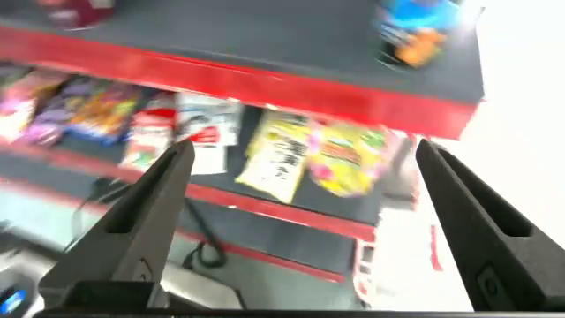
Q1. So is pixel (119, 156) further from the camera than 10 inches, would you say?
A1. Yes

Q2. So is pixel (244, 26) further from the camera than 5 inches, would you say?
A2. Yes

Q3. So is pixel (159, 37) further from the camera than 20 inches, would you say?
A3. No

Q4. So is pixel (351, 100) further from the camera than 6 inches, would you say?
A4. Yes

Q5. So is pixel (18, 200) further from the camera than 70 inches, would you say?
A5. No

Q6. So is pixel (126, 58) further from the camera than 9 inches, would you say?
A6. Yes

